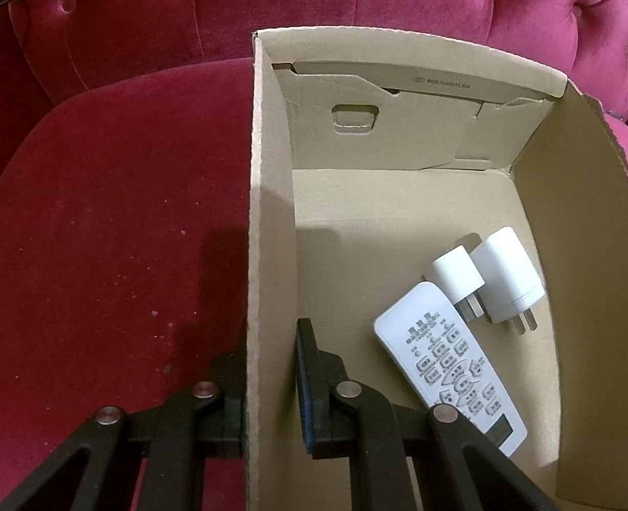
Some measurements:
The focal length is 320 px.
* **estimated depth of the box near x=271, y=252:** 9.7 cm
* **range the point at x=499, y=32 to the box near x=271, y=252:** 43.3 cm
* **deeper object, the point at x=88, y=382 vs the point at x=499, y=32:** the point at x=499, y=32
